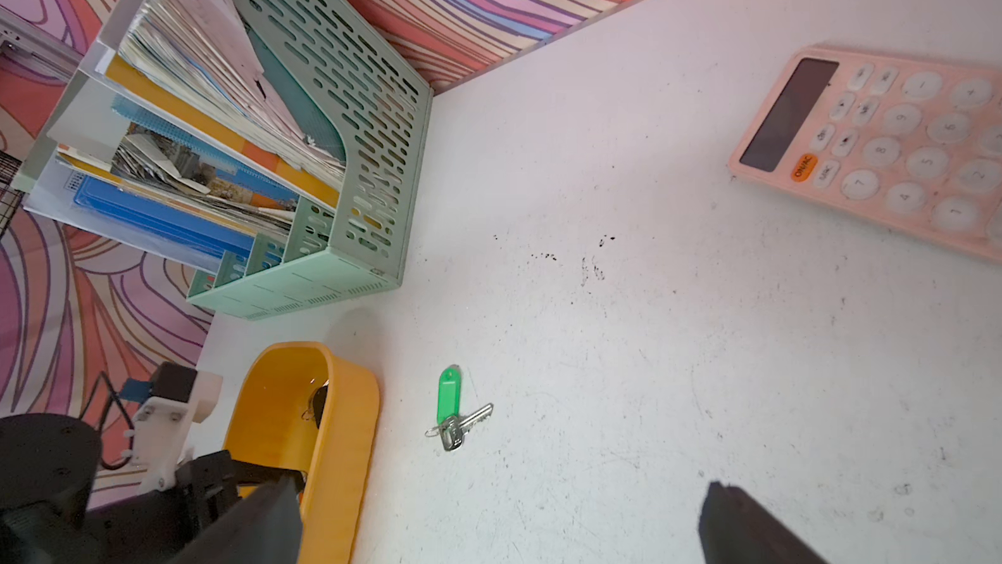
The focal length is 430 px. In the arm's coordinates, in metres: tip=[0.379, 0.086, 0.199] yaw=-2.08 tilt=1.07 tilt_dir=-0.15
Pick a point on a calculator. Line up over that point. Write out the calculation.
Calculator: pixel (963, 154)
Going straight down, the gripper lands at: (696, 517)
Gap right in the image ~ 0.159 m
Gap up in the image ~ 0.147 m
Image right, in the arm's axes = (cos(yaw), sin(yaw)) = (cos(-2.08), sin(-2.08)) = (-0.487, -0.873)
Image up, in the arm's axes = (-sin(yaw), cos(yaw)) = (0.873, -0.487)
Move = gap right * image right + gap up * image up = 0.159 * (-0.487, -0.873) + 0.147 * (0.873, -0.487) = (0.051, -0.210) m
Goal = tip + move = (0.379, 0.086) + (0.051, -0.210) = (0.430, -0.124) m
Distance to move = sqrt(0.051**2 + (-0.210)**2) = 0.216 m
Lined up before moving (within 0.02 m)? 0.216 >= 0.02, so no
